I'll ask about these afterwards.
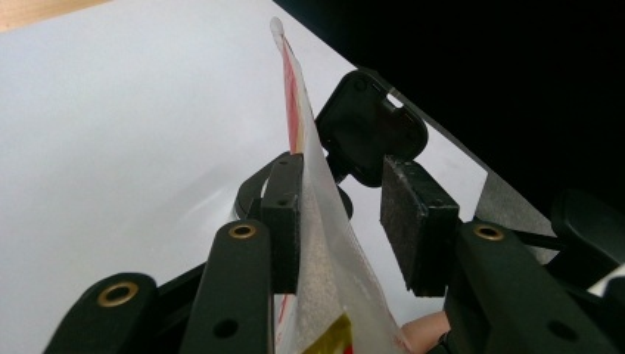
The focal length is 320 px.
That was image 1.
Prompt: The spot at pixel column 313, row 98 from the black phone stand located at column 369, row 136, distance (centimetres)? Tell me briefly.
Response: Just about 20.5 centimeters.

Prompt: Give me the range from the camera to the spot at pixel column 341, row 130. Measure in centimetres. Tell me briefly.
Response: Maybe 24.0 centimeters.

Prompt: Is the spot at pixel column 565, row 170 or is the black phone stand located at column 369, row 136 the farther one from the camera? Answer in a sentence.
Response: The spot at pixel column 565, row 170 is further away.

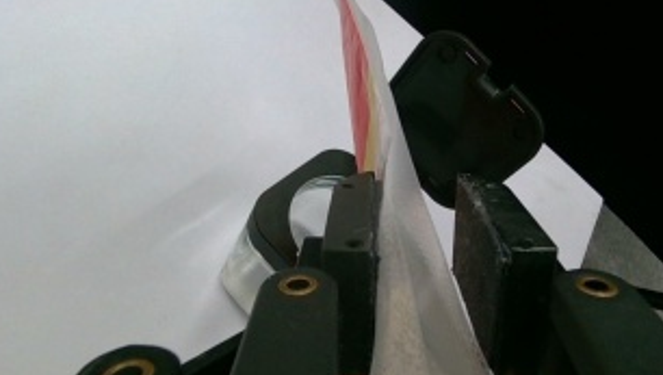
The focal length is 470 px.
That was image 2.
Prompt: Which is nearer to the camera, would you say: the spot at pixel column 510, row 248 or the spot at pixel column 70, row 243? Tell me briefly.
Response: Should be the spot at pixel column 510, row 248.

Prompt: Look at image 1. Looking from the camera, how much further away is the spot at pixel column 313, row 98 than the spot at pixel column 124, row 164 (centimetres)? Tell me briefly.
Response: About 13.2 centimeters further away.

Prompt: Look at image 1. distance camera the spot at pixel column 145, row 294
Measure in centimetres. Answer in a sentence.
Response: I'd say 6.0 centimeters.

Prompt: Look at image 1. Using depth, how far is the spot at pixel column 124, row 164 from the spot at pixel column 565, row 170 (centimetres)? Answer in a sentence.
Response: I get 136.5 centimeters.

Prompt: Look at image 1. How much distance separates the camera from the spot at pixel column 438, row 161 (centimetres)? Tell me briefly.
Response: Maybe 44.5 centimeters.

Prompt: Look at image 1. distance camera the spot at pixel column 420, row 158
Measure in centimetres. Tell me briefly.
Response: Looks like 43.3 centimeters.

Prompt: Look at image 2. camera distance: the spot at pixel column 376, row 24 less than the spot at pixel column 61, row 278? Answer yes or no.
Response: no

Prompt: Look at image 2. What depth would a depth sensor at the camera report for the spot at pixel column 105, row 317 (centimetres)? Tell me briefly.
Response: Approximately 24.4 centimeters.

